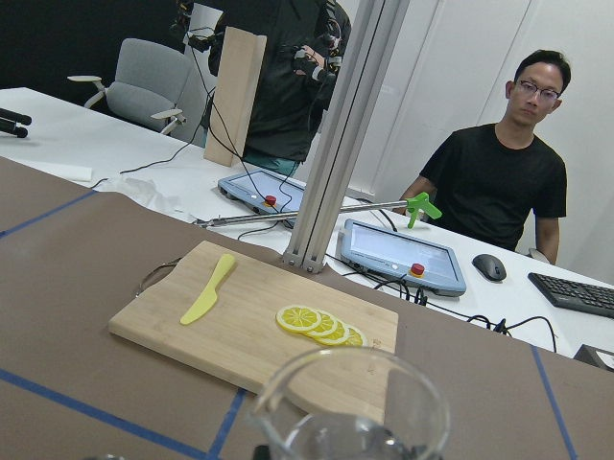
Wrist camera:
Say which is nearer to the lens: the spot at (149, 274) or the spot at (18, 109).
Answer:
The spot at (149, 274).
Say which is nearer to the lens: the spot at (215, 287) or the spot at (314, 228).
Answer:
The spot at (215, 287).
Say which is nearer to the lens: the spot at (298, 153) or the spot at (595, 53).
Answer:
The spot at (298, 153).
depth of the spot at (583, 80)
Answer:
Approximately 2.25 m.
